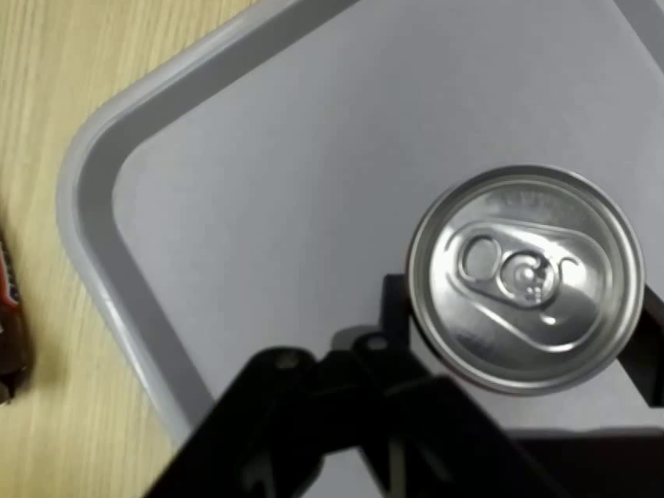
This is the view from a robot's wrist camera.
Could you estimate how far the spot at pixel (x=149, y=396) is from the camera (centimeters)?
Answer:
~28.2 centimeters
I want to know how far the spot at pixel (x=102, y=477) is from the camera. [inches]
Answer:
~11.8 inches
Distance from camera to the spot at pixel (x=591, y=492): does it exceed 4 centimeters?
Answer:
yes
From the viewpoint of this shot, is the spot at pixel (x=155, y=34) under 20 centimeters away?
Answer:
no
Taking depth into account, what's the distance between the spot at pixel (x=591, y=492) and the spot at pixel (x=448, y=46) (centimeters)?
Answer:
~23.9 centimeters
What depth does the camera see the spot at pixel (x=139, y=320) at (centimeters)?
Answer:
~28.8 centimeters
